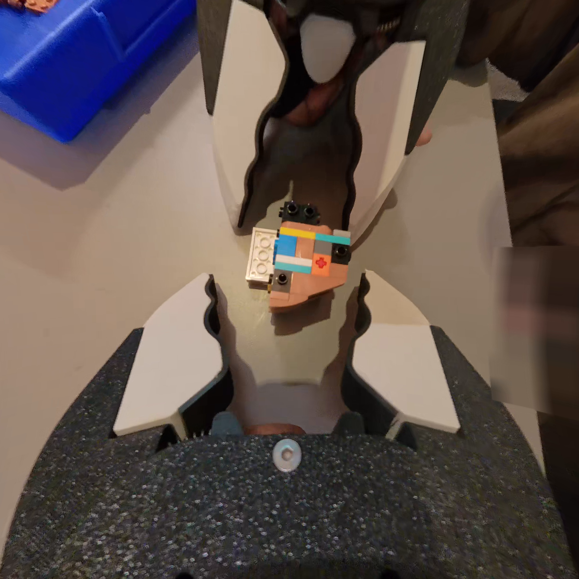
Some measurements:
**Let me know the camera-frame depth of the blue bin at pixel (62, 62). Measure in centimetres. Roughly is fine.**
I'd say 12 cm.

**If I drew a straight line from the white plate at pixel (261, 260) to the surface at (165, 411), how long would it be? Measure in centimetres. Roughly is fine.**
roughly 9 cm

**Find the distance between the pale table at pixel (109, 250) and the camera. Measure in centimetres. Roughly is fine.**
I'd say 15 cm.

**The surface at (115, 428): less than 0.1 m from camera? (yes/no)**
Yes

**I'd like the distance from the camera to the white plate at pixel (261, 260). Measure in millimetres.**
141 mm.

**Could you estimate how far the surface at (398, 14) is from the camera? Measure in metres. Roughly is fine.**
0.10 m.

